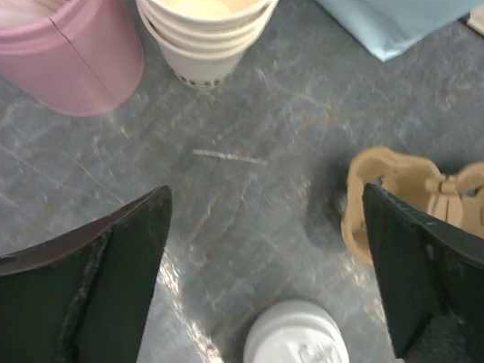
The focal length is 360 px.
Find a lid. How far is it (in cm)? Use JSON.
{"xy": [295, 333], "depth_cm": 30.3}
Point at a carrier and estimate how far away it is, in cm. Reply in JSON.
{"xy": [446, 209], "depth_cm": 32.6}
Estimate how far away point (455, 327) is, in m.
0.075
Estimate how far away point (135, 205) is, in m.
0.117
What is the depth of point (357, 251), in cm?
29.4
